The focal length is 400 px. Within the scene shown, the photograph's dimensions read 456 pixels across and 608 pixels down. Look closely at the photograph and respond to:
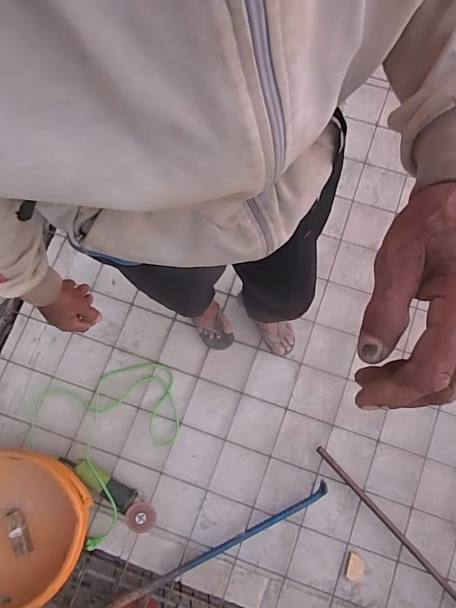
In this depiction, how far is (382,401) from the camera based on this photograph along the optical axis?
0.224 meters

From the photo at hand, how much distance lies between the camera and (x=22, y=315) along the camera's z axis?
1.381 meters

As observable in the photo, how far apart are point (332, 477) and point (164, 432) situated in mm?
546

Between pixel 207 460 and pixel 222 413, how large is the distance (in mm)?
152

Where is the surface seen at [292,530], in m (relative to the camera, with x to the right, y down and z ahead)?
(0.201, 0.703, 1.219)

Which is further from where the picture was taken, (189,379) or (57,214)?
(189,379)

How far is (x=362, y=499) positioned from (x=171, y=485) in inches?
23.33

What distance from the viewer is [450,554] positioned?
119.5 cm

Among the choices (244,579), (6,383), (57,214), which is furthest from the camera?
(6,383)

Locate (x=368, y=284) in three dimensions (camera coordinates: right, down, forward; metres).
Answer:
(0.469, -0.062, 1.348)

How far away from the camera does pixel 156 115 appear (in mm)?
197

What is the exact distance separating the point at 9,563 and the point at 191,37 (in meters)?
1.431

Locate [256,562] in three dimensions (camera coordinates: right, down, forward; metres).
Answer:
(0.088, 0.789, 1.193)

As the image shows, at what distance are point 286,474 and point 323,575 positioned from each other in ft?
1.054

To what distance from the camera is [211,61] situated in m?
0.171

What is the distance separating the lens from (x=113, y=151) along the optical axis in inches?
8.56

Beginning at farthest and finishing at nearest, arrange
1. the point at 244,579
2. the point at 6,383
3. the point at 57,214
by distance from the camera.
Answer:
1. the point at 6,383
2. the point at 244,579
3. the point at 57,214

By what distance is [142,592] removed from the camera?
45.20 inches

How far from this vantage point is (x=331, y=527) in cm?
122.1

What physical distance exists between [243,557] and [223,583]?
100 millimetres

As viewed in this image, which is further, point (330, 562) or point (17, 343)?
point (17, 343)

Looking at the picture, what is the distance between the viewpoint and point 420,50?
304 mm

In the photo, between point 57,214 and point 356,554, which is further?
point 356,554
